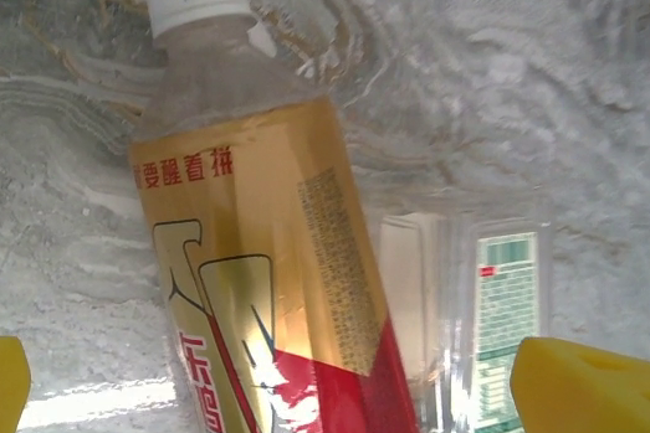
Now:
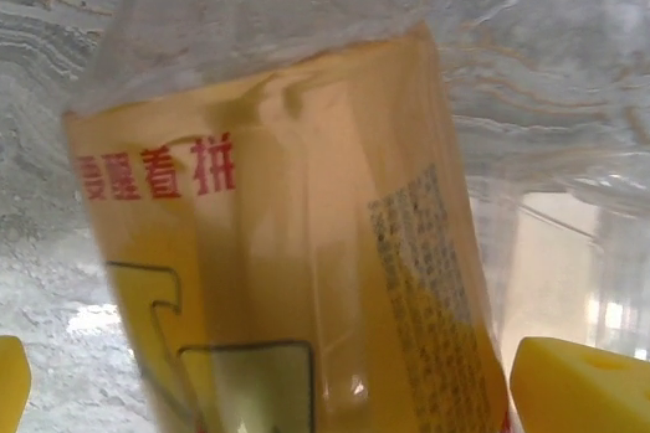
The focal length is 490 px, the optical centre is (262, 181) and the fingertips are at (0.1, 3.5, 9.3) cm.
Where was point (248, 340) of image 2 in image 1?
[239, 254]
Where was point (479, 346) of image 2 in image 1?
[365, 273]
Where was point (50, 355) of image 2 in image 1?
[51, 338]
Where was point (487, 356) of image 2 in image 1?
[373, 281]
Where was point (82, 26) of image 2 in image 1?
[98, 96]
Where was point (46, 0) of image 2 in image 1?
[75, 79]
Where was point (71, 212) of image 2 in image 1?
[79, 224]
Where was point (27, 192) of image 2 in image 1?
[48, 209]
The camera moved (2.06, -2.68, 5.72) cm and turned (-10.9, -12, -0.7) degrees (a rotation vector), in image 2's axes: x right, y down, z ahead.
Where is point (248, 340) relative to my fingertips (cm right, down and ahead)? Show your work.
Same point in image 1: (239, 254)
Lens distortion: small
Without the rotation = (239, 254) rotated by (10.9, 12, 0.7) degrees = (342, 161)
Disparity in y = 161 - 340 = -179 px
Pixels from centre = 161 - 181 = -20 px
Depth = (focal length · move down - pixels from centre · move ahead) / disparity = (490 · (-2.68) - (-20) · 5.72) / (-179) = (-1313.2 - (-114.4)) / (-179) = -1198.8 / (-179) = 6.7 cm
Right of the camera = (x - centre x) · depth / focal length = (248 - 262) · 6.7 / 490 = -0.2 cm
Down from the camera = (y - centre y) · depth / focal length = (340 - 181) · 6.7 / 490 = 2.2 cm
From the fingertips = (right, down, depth) - fingertips = (-0.2, 2.2, 6.7) - (0.1, 3.5, 9.3) = (-0.3, -1.3, -2.6) cm
If I closed now, would that point be between the fingertips? no
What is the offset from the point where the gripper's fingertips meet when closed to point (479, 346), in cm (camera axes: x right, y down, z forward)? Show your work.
Same point in image 1: (365, 273)
Lens distortion: small
Without the rotation = (365, 273) rotated by (10.9, 12, 0.7) degrees = (475, 183)
Disparity in y = 183 - 346 = -163 px
Pixels from centre = 183 - 181 = 2 px
Depth = (focal length · move down - pixels from centre · move ahead) / disparity = (490 · (-2.68) - 2 · 5.72) / (-163) = (-1313.2 - 11.44) / (-163) = -1324.64 / (-163) = 8.1 cm
Right of the camera = (x - centre x) · depth / focal length = (479 - 262) · 8.1 / 490 = 3.6 cm
Down from the camera = (y - centre y) · depth / focal length = (346 - 181) · 8.1 / 490 = 2.7 cm
From the fingertips = (right, down, depth) - fingertips = (3.6, 2.7, 8.1) - (0.1, 3.5, 9.3) = (3.5, -0.8, -1.2) cm
If I closed now, would that point be between the fingertips? maybe
